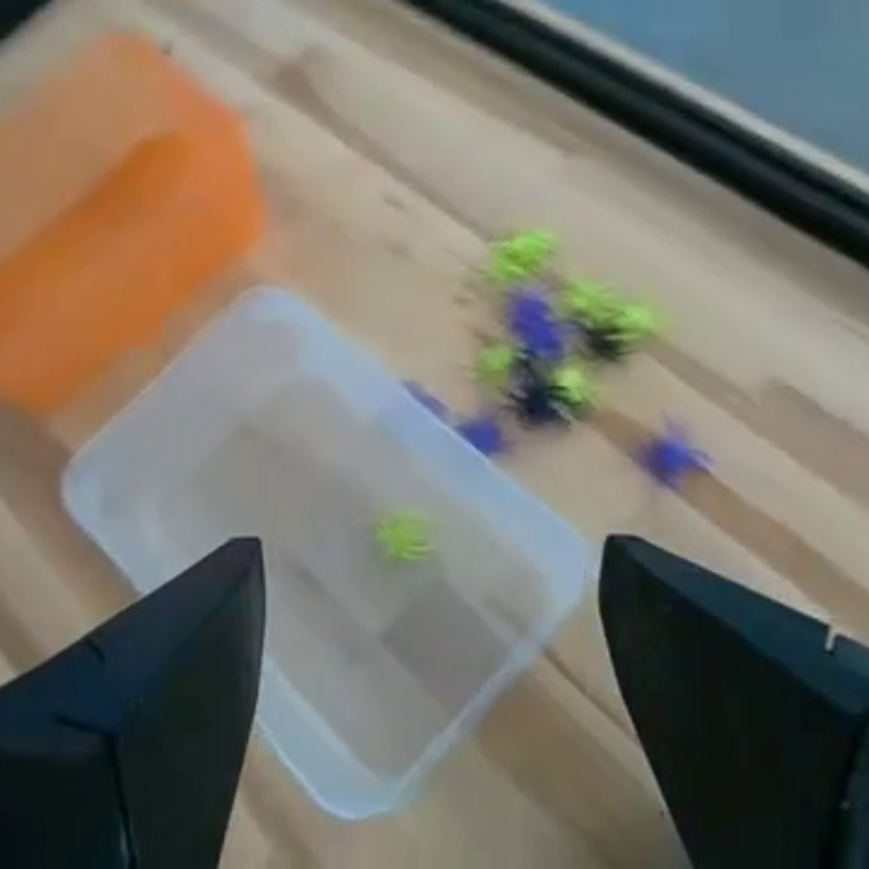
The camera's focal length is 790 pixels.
Answer right or left: which side of the purple spider located at column 674, row 459 is the gripper on in the image?
Answer: left
With the lime green spider located at column 406, row 544 as the reference, is the purple spider located at column 674, row 459 to its left or right in the image?
Answer: right
